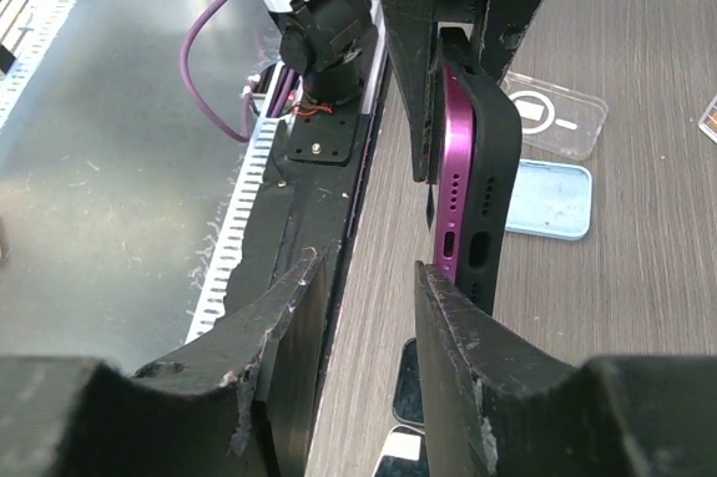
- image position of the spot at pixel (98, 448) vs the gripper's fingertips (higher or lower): Lower
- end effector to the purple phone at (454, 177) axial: 0.014 meters
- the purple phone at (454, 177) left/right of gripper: Right
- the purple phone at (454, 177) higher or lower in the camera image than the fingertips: Higher
